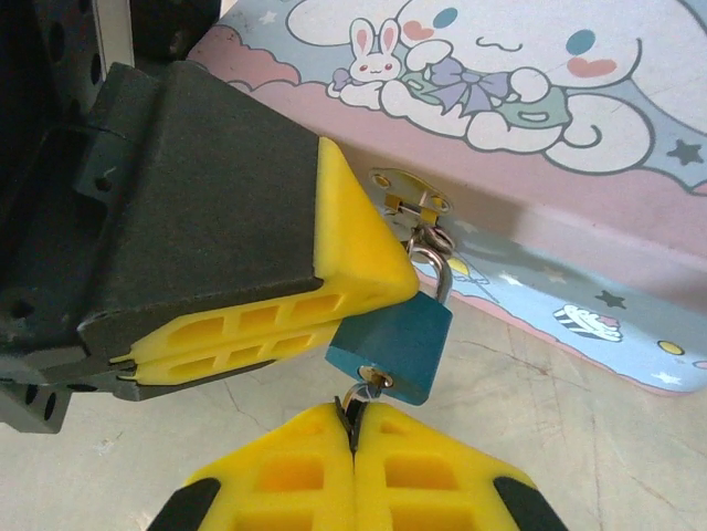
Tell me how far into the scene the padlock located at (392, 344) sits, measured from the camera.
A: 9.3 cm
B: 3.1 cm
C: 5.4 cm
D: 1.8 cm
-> A
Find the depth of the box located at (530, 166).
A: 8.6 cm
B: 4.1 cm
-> A
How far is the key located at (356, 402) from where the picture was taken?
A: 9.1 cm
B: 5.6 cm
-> A
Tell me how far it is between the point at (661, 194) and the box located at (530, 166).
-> 2.3 cm
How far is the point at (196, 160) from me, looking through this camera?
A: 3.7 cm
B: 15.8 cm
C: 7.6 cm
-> C
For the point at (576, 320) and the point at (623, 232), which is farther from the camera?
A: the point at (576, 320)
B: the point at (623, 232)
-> A
